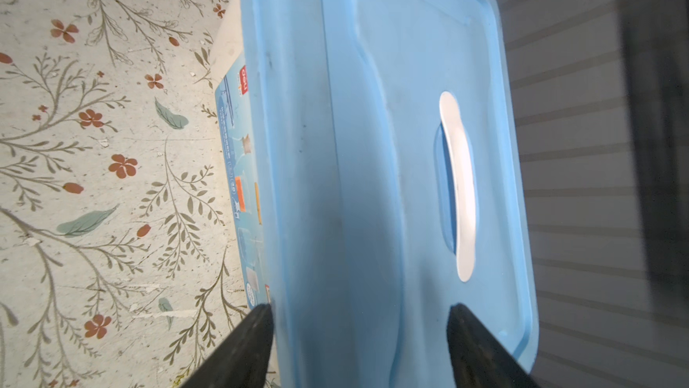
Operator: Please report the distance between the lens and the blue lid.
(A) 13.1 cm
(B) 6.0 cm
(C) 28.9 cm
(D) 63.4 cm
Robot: A
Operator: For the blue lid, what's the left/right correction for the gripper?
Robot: Right: 0.7 cm.
